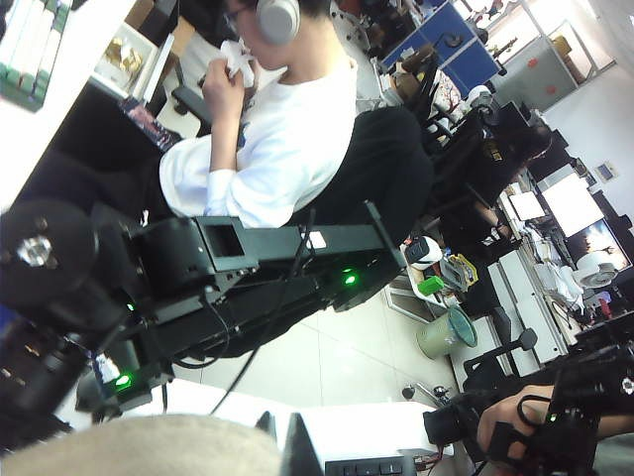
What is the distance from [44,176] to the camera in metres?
0.93

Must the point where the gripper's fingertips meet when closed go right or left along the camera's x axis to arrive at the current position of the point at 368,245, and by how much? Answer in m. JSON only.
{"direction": "right", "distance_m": 0.056}

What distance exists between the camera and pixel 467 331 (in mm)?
2754

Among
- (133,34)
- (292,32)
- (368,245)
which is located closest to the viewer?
(368,245)

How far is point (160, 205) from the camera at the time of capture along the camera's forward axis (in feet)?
3.58

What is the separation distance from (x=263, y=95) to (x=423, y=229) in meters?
2.82

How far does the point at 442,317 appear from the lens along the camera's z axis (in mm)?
2790

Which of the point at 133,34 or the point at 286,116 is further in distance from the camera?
the point at 133,34

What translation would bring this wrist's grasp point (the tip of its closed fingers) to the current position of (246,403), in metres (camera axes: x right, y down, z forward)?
(-0.119, 0.227, 0.635)

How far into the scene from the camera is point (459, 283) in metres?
2.81

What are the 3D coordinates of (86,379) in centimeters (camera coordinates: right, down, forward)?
(-28.4, 16.6, 53.7)

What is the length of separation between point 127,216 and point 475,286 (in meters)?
2.49

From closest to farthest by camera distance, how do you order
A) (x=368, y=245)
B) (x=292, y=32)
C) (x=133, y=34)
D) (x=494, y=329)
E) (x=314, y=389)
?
(x=368, y=245)
(x=292, y=32)
(x=133, y=34)
(x=314, y=389)
(x=494, y=329)

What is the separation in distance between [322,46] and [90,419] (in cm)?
66.5

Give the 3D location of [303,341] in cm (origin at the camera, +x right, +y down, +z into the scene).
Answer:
(-10.4, 48.7, 213.6)

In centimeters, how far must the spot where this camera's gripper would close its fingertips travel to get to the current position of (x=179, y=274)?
24.1

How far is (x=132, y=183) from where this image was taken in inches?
42.70

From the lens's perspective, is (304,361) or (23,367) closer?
(23,367)

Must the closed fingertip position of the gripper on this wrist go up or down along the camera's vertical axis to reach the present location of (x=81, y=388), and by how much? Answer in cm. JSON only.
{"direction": "down", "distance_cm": 14.2}

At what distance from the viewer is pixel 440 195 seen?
3.42 metres

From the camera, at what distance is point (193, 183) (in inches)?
42.19

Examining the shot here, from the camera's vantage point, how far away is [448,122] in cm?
367.8

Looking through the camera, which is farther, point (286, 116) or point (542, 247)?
point (542, 247)

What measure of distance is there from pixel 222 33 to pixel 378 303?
5.815 feet

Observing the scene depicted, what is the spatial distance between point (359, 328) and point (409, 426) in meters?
1.75

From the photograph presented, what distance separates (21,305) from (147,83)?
52.77 inches

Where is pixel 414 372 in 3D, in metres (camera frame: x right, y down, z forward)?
(0.532, 0.795, 2.691)
